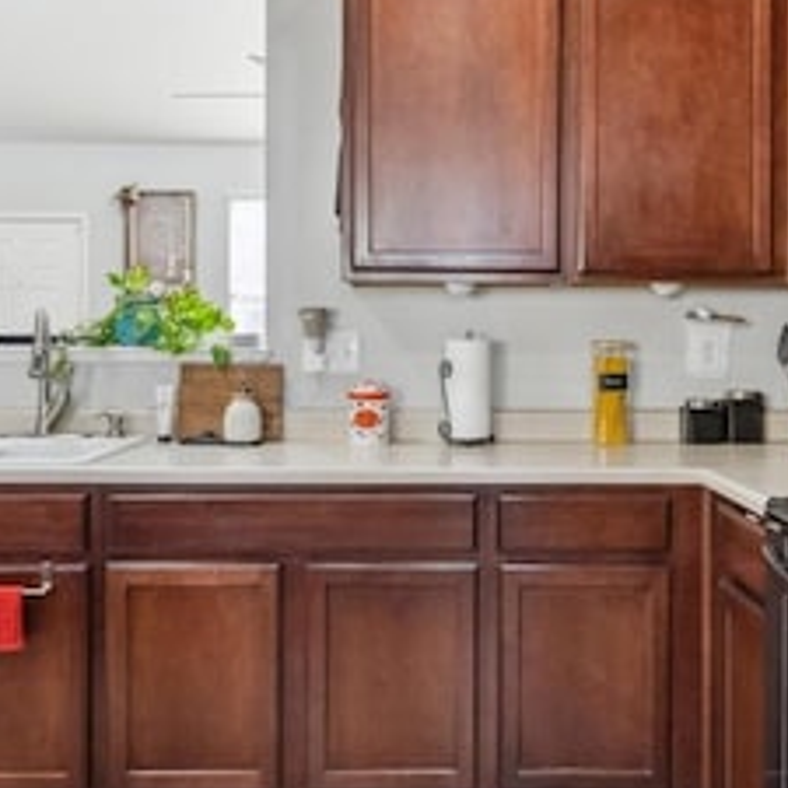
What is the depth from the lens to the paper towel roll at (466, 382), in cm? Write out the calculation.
Edges: (468, 332), (470, 446)
True size across the line of sight ≈ 31.1 cm
Apparent size = √((470 − 468)² + (446 − 332)²) = 114 px
Focal length ≈ 1050 px
Depth = focal length × true size / apparent size = 1050 × 31.1 / 114 = 286.4 cm
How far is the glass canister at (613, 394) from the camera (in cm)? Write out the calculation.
Edges: (614, 339), (609, 447)
True size across the line of sight ≈ 30.3 cm
Apparent size = √((614 − 609)² + (447 − 339)²) = 108 px
Depth = focal length × true size / apparent size = 1050 × 30.3 / 108 = 294.6 cm
